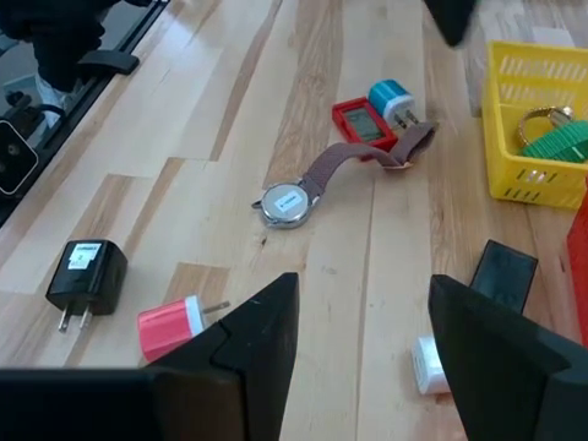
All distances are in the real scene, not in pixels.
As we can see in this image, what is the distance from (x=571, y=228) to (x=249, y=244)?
233 millimetres

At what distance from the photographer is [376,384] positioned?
22.9cm

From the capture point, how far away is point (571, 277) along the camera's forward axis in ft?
0.85

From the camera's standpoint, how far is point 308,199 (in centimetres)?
30.3

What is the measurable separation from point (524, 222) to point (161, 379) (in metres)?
0.31

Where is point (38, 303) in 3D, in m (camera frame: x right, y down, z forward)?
(-0.167, 0.054, 0.275)

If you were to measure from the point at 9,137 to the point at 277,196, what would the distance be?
8.06 inches

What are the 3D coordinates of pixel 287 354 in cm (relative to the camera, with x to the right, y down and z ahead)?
(-0.1, 3.0, 9.0)

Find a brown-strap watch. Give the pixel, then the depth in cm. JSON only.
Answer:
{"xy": [304, 189], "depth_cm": 30.6}

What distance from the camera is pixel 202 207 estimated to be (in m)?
0.32

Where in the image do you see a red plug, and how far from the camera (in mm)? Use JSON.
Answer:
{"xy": [174, 324], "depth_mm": 229}

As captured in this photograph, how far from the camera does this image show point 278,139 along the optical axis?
35.8 centimetres

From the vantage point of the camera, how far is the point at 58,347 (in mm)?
255

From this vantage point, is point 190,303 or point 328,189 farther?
point 328,189

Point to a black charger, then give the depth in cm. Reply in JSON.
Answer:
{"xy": [86, 276], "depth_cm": 24.8}

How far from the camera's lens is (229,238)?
0.30 m

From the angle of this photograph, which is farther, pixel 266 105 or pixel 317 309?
pixel 266 105

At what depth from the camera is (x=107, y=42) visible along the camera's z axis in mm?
462

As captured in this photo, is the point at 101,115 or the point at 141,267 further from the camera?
the point at 101,115

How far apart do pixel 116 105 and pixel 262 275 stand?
0.788 ft
